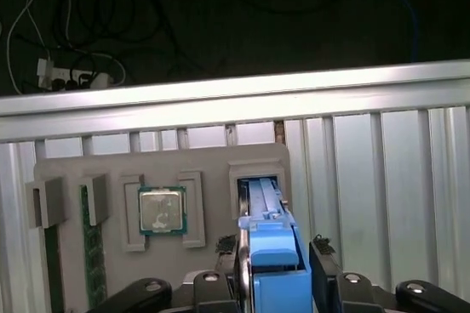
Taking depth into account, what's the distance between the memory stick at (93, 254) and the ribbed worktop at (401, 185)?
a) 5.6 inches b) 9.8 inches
b) 9.8 inches
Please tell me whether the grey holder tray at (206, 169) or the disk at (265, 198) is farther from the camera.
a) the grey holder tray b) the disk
a) the grey holder tray
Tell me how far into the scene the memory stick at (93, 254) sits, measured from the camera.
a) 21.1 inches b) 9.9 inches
b) 9.9 inches
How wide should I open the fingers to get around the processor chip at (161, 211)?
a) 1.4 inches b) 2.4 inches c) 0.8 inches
a) 1.4 inches
